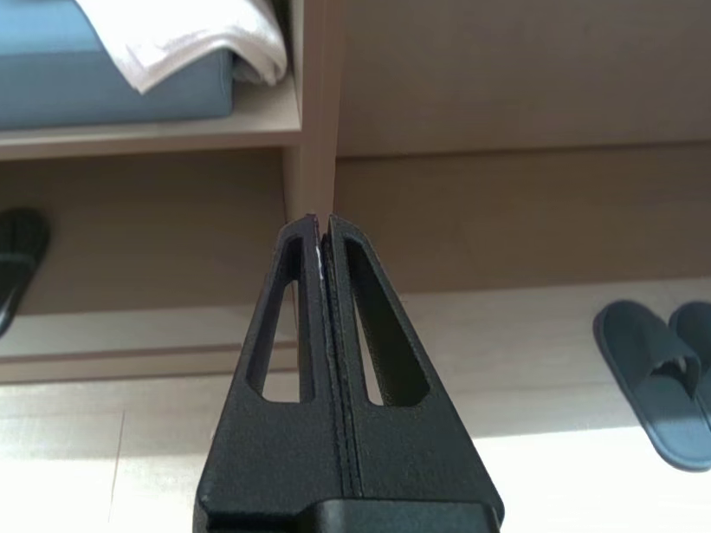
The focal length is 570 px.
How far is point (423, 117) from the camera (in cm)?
116.0
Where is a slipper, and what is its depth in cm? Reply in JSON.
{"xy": [652, 359], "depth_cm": 80.3}
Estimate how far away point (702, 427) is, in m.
0.77
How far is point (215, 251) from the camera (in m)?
0.94
